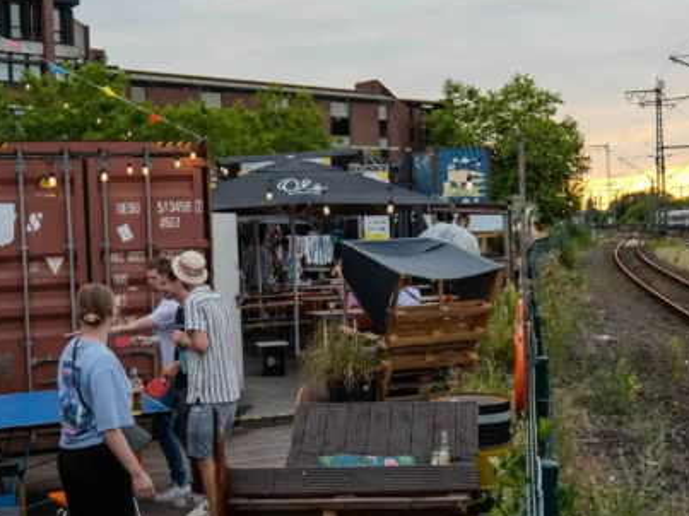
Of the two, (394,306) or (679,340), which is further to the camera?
(679,340)

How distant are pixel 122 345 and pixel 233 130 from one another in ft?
102

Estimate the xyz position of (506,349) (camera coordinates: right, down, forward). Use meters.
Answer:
(1.95, 1.10, 12.39)

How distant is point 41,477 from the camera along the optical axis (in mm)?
9005

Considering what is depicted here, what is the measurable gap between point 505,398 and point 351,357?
9.37ft

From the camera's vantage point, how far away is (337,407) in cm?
701

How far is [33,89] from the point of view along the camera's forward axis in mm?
32605

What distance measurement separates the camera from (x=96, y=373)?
5062mm

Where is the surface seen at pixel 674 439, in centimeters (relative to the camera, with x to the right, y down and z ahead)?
(338, 187, 1060)

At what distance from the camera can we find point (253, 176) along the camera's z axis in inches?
574

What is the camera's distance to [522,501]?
4499 millimetres

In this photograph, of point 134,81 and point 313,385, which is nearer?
point 313,385

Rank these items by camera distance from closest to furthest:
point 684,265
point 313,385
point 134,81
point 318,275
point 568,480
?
1. point 568,480
2. point 313,385
3. point 318,275
4. point 684,265
5. point 134,81

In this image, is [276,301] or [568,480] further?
[276,301]

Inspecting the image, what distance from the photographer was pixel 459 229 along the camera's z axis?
15.2 m

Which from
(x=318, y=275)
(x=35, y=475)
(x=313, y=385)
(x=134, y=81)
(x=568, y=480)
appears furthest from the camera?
(x=134, y=81)

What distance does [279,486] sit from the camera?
5.52 m

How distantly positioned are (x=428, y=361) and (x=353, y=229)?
18.7 metres

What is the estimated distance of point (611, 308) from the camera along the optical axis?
25026 mm

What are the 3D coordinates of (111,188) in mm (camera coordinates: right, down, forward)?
(-2374, -707, 10379)

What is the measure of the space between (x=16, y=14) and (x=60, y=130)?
2262cm

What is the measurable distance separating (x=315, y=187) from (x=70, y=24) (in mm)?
44769

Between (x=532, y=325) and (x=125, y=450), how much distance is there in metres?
3.86
